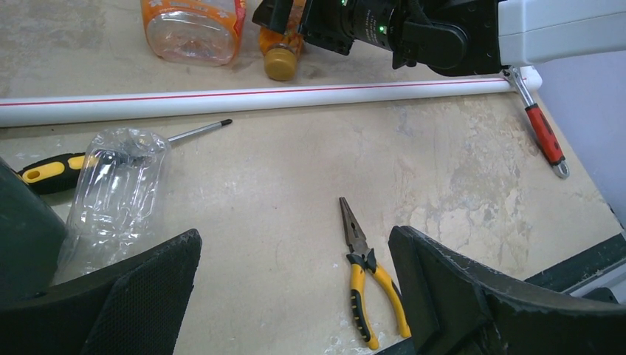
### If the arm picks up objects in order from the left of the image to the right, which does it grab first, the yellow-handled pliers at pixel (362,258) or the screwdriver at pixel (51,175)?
The screwdriver.

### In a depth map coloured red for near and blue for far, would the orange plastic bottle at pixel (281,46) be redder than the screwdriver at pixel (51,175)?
No.

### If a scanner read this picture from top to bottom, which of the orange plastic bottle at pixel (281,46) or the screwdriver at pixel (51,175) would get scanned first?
The orange plastic bottle.

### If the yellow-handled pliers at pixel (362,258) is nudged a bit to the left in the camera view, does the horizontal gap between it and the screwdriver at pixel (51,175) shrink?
Yes.

